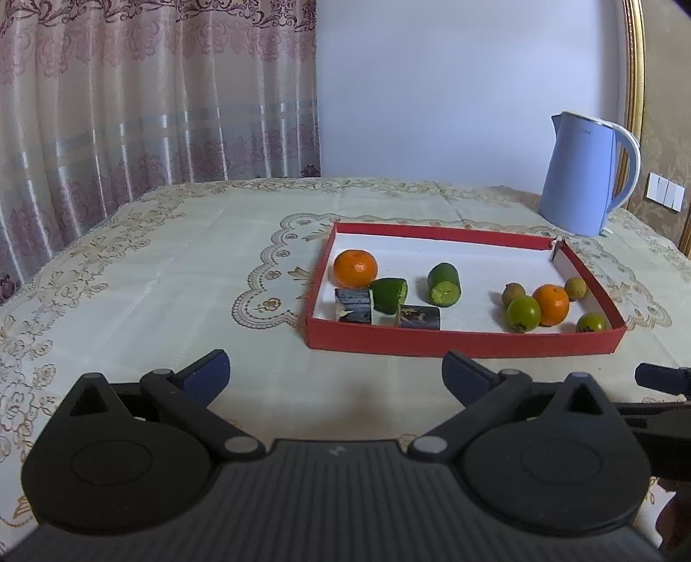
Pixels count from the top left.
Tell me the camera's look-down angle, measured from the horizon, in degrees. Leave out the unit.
33
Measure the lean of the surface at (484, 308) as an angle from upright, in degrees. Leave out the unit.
89
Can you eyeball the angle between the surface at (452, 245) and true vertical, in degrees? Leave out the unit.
18
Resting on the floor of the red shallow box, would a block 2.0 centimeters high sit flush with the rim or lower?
Yep
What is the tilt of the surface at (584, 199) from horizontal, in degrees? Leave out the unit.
82
